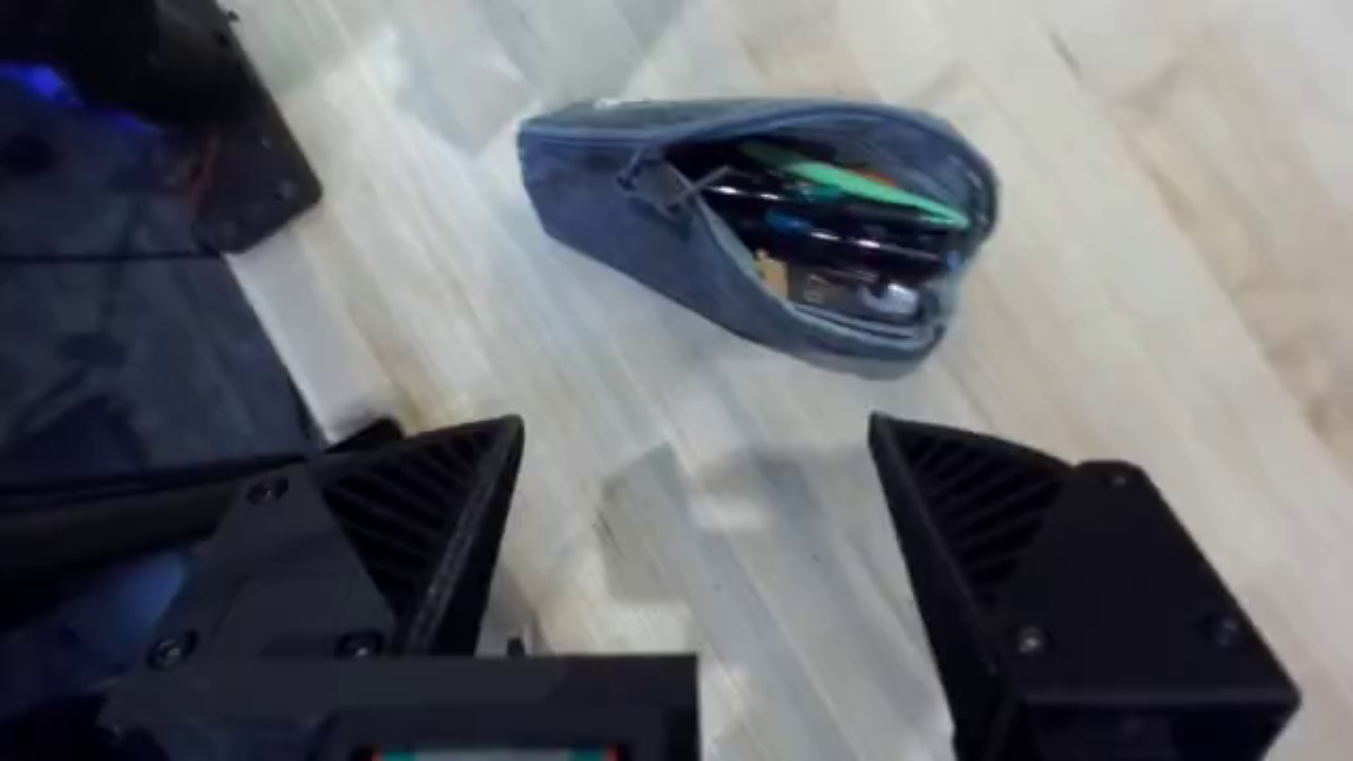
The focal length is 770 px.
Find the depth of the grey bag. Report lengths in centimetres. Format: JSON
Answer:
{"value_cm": 36.6}
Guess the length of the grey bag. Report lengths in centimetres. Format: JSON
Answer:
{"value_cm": 22.0}
